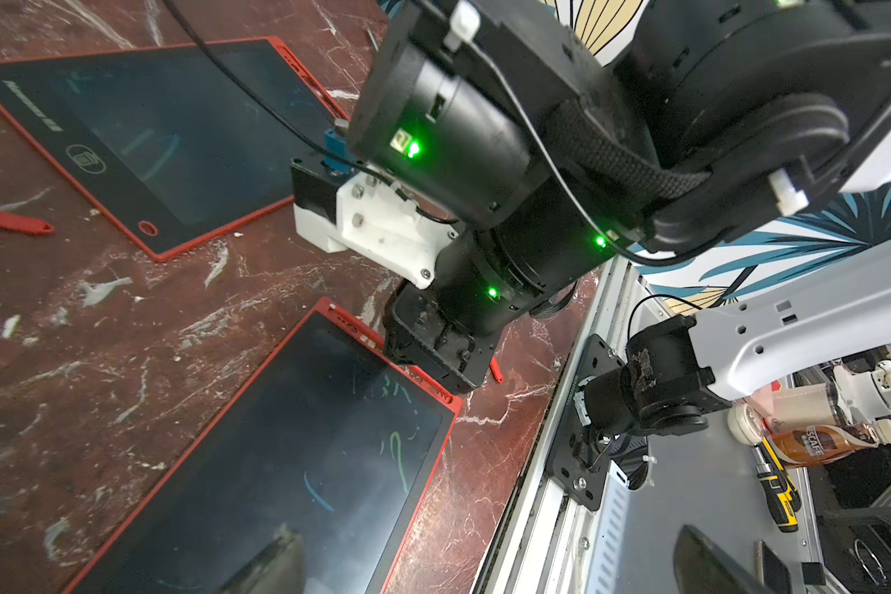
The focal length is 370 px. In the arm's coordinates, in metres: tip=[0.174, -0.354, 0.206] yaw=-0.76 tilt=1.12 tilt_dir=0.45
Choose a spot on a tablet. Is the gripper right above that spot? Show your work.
Tablet: at (147, 128)
Spot straight below the gripper: (304, 557)
Error right in the picture ≈ -0.165 m
Error up in the picture ≈ 0.248 m
Picture right, in the arm's axes = (cos(yaw), sin(yaw)) = (cos(-0.76), sin(-0.76)) = (0.725, -0.689)
Picture up, in the arm's axes = (-sin(yaw), cos(yaw)) = (0.689, 0.725)
Move = error right × picture right + error up × picture up = -0.165 × (0.725, -0.689) + 0.248 × (0.689, 0.725) = (0.051, 0.293) m
Target = tip + move = (0.174, -0.354) + (0.051, 0.293) = (0.225, -0.061) m
Distance to move = √(0.051² + 0.293²) = 0.297 m
Lined up (within 0.02 m)? 0.297 ≥ 0.02, so no
